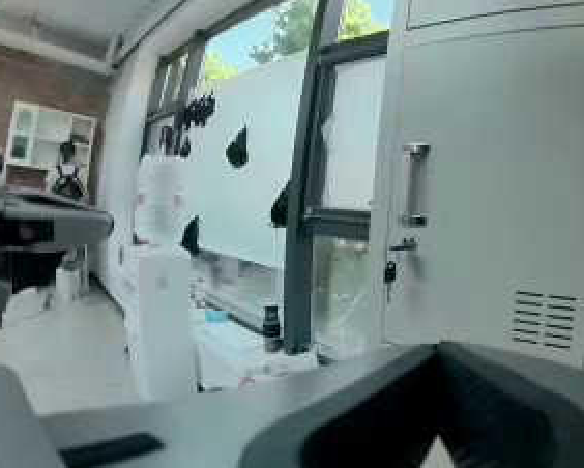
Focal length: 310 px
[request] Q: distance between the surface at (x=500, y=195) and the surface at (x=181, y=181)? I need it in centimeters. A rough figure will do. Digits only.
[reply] 167
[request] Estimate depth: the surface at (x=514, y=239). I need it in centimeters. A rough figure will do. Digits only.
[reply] 27
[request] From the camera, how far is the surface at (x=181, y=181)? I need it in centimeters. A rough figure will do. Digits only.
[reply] 172
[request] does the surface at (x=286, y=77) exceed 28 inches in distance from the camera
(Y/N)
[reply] Y
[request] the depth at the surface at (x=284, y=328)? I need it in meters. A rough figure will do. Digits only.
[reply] 1.64
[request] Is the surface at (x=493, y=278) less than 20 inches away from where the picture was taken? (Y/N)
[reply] Y
